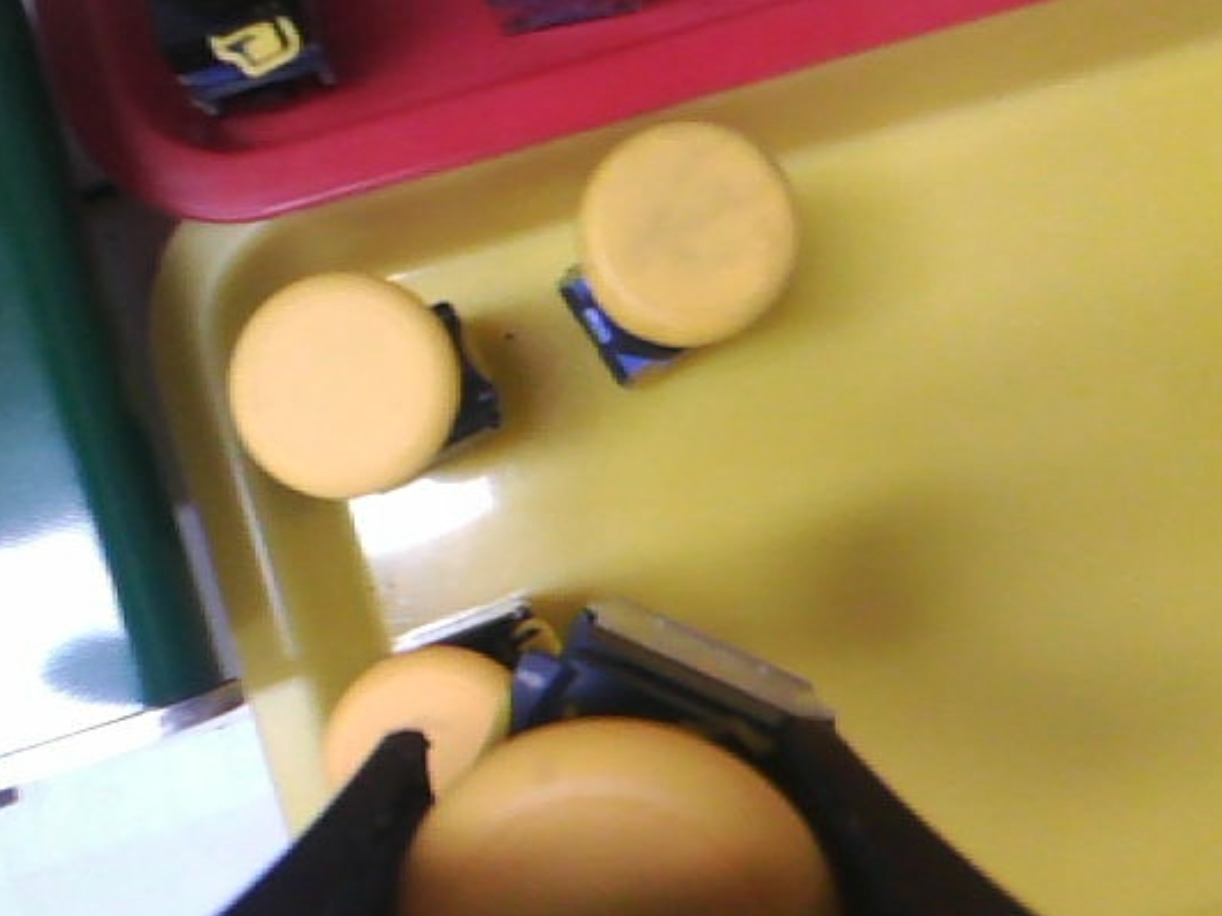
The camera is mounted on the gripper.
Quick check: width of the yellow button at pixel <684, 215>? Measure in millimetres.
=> 37 millimeters
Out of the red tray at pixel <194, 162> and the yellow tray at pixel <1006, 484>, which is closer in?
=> the red tray
